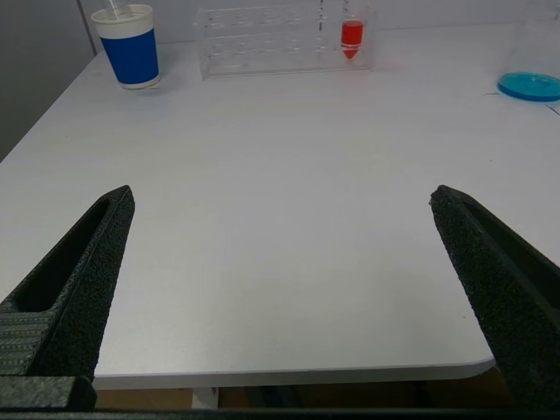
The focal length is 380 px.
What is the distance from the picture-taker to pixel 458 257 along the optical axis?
110mm

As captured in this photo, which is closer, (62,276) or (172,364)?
(62,276)

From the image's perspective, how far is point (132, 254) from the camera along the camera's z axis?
0.919ft

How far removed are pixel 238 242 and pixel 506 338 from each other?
217 millimetres

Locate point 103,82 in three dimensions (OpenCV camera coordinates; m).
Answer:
(-0.264, -0.191, 0.542)

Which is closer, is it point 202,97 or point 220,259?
point 220,259

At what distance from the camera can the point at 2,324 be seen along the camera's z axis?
0.222 feet

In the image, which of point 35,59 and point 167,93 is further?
point 35,59

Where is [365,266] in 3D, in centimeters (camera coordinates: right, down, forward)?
(5.9, 4.0, 26.9)

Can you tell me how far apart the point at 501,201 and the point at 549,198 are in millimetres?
38

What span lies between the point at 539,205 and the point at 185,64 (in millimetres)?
495

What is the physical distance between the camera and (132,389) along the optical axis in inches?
8.76

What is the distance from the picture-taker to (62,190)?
34.2cm

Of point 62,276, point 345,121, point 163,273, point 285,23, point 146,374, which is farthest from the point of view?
point 285,23

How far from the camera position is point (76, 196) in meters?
0.333

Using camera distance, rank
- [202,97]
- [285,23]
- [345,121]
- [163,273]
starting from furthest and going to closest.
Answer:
[285,23] > [202,97] > [345,121] > [163,273]

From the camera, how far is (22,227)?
305 millimetres

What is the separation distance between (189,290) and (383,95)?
34.5 centimetres

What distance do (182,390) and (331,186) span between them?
199mm

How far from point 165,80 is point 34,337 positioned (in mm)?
528

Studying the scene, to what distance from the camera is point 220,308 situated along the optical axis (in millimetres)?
244

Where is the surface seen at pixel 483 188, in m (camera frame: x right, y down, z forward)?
(0.171, -0.018, 0.330)

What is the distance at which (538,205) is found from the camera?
313mm
